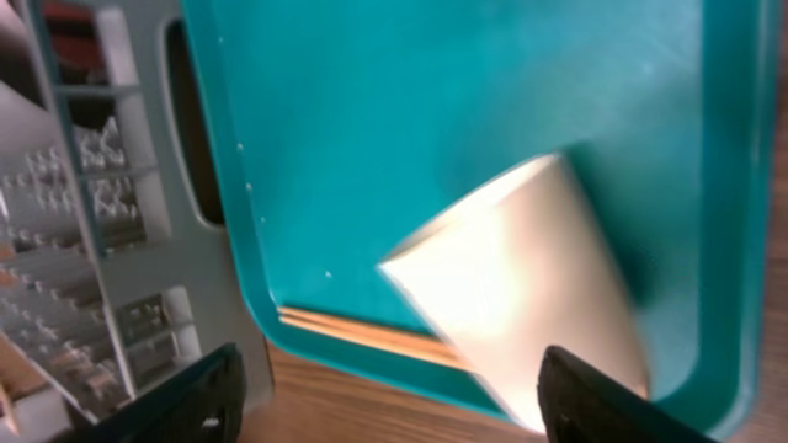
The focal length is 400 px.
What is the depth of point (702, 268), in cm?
14.7
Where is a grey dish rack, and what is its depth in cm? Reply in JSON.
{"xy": [121, 302], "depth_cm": 26.0}
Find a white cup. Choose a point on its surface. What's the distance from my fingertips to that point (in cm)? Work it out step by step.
Where the fingertips would meet: at (390, 366), depth ≈ 9.5 cm
White cup: at (505, 272), depth ≈ 12.9 cm
Forward = object depth - fingertip depth = 12.9 - 9.5 = 3.4 cm
Right of the fingertips ≈ 3.7 cm
Down from the fingertips ≈ -1.8 cm
Total distance = sqrt(forward^2 + right^2 + down^2) = sqrt(3.4^2 + 3.7^2 + (-1.8)^2) = 5.3 cm
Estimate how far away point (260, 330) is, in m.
0.310
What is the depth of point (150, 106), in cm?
26.8
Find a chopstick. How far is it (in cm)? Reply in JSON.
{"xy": [411, 345], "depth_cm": 24.0}
